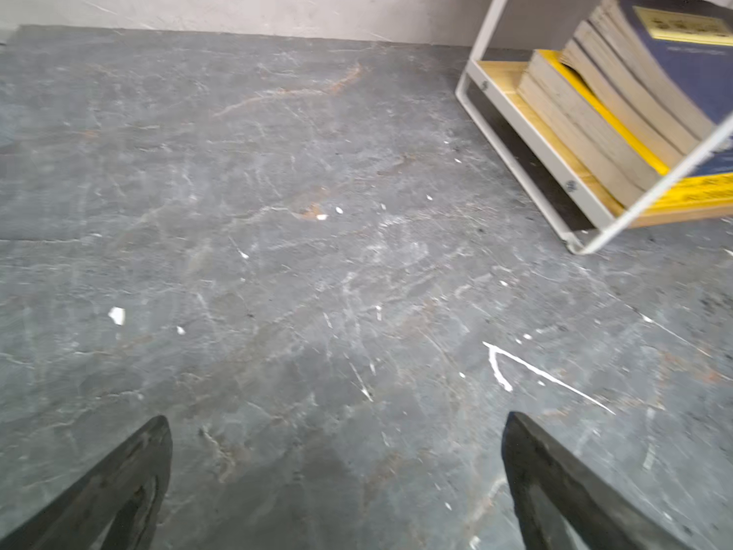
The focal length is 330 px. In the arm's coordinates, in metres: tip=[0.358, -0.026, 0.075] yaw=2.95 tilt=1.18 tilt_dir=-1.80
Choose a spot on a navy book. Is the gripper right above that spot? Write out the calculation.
Navy book: pixel (719, 49)
Spot straight below the gripper: (323, 482)
Error right in the image ≈ 0.268 m
Error up in the image ≈ 0.222 m
Image right, in the arm's axes = (cos(yaw), sin(yaw)) = (cos(2.95), sin(2.95)) = (-0.982, 0.190)
Image up, in the arm's axes = (-sin(yaw), cos(yaw)) = (-0.190, -0.982)
Move = error right × image right + error up × image up = 0.268 × (-0.982, 0.190) + 0.222 × (-0.190, -0.982) = (-0.305, -0.167) m
New position = tip + move = (0.358, -0.026) + (-0.305, -0.167) = (0.053, -0.193) m
Length of the move = √((-0.305)² + (-0.167)²) = 0.348 m
Lined up (within 0.02 m)? 0.348 ≥ 0.02, so no
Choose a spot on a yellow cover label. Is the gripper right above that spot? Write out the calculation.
Yellow cover label: pixel (670, 26)
Spot straight below the gripper: (323, 482)
Error right in the image ≈ 0.234 m
Error up in the image ≈ 0.235 m
Image right, in the arm's axes = (cos(yaw), sin(yaw)) = (cos(2.95), sin(2.95)) = (-0.982, 0.190)
Image up, in the arm's axes = (-sin(yaw), cos(yaw)) = (-0.190, -0.982)
Move = error right × image right + error up × image up = 0.234 × (-0.982, 0.190) + 0.235 × (-0.190, -0.982) = (-0.274, -0.186) m
New position = tip + move = (0.358, -0.026) + (-0.274, -0.186) = (0.084, -0.212) m
Length of the move = √((-0.274)² + (-0.186)²) = 0.331 m
Lined up (within 0.02 m)? 0.331 ≥ 0.02, so no
